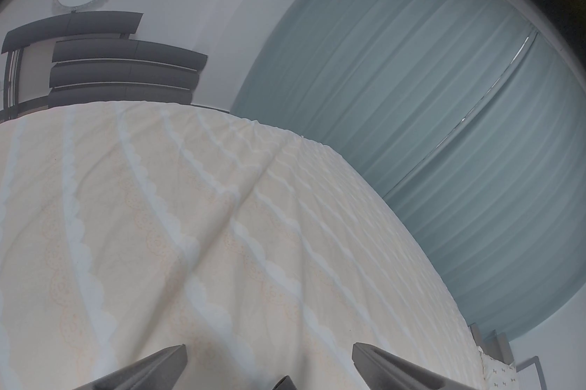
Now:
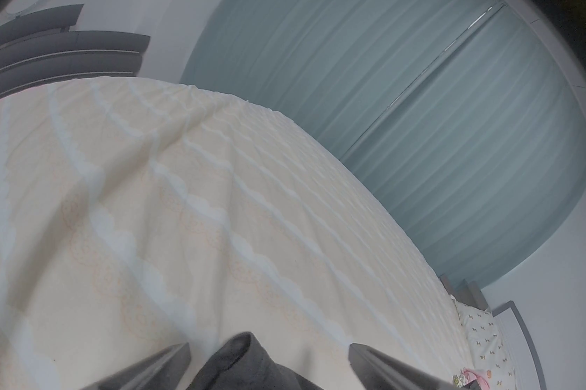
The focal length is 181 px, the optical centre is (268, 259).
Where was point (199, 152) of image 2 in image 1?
[270, 209]
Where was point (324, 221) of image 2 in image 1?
[373, 282]
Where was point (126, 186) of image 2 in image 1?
[213, 251]
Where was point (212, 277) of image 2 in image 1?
[288, 350]
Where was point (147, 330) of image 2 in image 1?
out of view
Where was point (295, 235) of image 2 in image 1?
[350, 301]
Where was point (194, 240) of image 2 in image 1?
[274, 314]
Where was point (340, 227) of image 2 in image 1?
[386, 286]
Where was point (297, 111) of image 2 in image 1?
[345, 145]
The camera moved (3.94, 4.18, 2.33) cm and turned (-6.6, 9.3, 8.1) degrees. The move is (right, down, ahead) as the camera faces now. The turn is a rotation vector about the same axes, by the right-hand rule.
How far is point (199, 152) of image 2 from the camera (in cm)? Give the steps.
Same point in image 1: (270, 209)
Lens distortion: too large to triangulate
Estimated depth ≈ 19.2 cm
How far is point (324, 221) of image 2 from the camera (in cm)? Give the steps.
Same point in image 1: (373, 282)
Lens distortion: too large to triangulate
Estimated depth ≈ 26.7 cm
